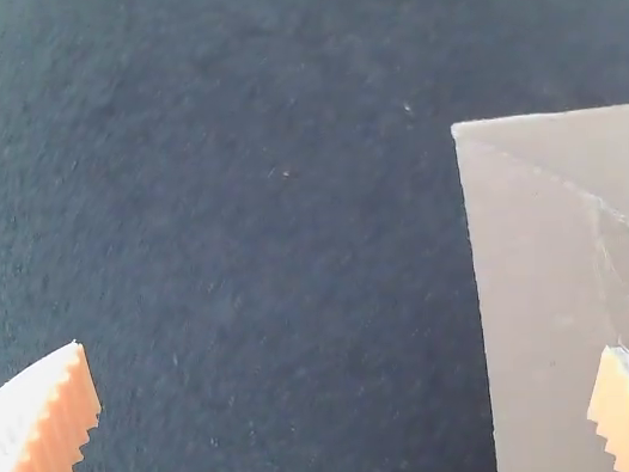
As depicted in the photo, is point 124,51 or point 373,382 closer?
point 373,382

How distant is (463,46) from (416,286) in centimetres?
14.8

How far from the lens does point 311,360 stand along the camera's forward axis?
0.891 ft

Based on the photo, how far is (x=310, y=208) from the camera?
0.30 metres

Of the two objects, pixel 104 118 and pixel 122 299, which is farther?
pixel 104 118

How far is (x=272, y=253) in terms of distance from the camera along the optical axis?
28.8cm

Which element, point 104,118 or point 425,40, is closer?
point 104,118

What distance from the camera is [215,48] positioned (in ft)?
1.08

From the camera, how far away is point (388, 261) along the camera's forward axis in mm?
293

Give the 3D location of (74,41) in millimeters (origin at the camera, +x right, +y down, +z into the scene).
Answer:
(-133, -108, 325)

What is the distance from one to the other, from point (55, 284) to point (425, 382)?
16.7cm

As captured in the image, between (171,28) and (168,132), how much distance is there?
0.226 feet

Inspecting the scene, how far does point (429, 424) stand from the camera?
0.27m

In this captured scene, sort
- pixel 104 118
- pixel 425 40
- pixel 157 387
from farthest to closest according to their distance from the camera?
pixel 425 40 > pixel 104 118 > pixel 157 387

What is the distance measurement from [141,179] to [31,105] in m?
0.08

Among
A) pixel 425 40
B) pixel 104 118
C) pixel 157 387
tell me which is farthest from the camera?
pixel 425 40

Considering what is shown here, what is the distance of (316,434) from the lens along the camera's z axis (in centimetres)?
25.9

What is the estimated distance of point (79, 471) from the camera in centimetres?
24.1

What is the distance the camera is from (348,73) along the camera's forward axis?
333 mm

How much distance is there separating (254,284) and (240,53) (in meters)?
0.13

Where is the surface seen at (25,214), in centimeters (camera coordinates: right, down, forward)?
(-13.6, -1.1, 28.2)

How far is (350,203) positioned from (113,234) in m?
0.11

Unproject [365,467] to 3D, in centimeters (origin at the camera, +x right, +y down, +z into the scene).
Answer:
(2.0, 9.5, 25.6)
